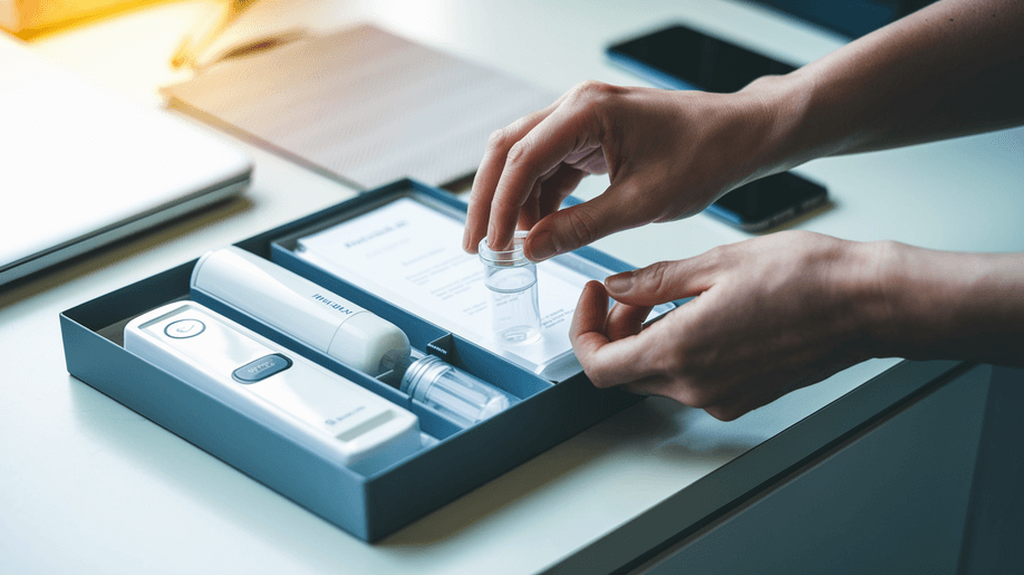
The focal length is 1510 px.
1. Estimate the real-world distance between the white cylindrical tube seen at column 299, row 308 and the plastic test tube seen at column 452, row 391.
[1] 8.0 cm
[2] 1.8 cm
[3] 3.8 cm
1
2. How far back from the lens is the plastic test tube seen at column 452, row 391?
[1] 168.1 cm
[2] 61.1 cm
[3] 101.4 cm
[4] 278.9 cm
2
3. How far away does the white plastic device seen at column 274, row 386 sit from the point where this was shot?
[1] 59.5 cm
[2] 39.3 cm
1
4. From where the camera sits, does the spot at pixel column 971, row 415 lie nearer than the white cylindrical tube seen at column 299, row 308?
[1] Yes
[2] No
2
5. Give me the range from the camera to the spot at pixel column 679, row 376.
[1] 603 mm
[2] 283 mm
1
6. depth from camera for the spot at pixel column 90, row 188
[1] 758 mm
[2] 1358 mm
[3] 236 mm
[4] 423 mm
1
